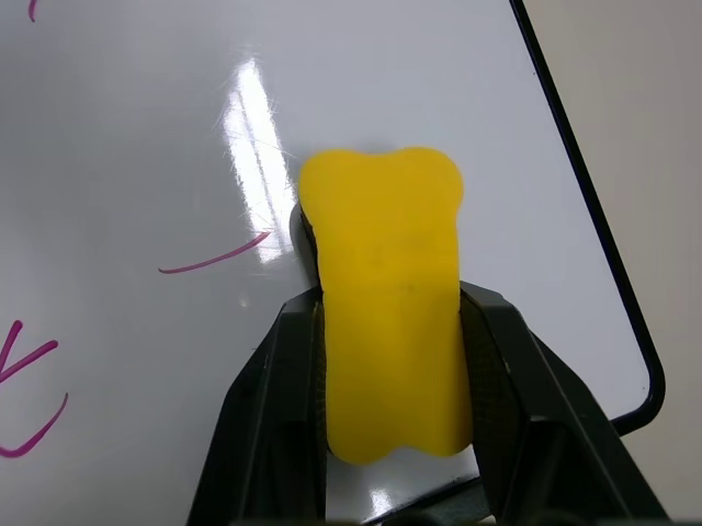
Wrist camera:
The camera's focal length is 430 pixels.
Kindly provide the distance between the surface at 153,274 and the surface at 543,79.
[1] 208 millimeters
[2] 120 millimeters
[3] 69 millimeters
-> [2] 120 millimeters
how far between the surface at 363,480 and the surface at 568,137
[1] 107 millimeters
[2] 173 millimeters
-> [1] 107 millimeters
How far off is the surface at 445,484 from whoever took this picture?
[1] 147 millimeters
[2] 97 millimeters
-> [2] 97 millimeters
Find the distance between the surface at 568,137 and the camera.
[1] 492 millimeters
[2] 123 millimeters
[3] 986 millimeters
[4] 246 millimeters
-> [2] 123 millimeters
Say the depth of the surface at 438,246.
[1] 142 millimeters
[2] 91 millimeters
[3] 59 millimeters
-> [2] 91 millimeters
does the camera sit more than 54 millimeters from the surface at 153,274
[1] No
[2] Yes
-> [2] Yes
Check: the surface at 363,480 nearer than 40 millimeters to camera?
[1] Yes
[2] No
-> [2] No
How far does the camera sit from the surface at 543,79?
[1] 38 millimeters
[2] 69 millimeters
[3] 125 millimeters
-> [3] 125 millimeters
